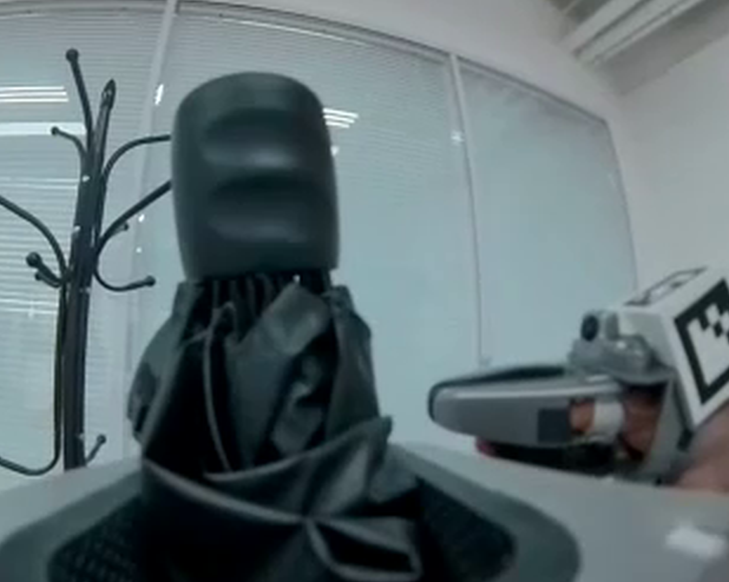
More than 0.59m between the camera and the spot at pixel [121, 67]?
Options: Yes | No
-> Yes
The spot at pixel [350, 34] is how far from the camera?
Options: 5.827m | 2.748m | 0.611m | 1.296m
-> 1.296m
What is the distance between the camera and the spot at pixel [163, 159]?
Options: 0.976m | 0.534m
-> 0.976m
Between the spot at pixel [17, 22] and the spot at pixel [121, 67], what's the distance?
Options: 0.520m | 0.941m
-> 0.520m
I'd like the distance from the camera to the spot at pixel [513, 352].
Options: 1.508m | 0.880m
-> 1.508m
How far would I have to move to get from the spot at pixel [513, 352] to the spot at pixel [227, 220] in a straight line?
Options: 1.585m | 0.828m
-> 1.585m
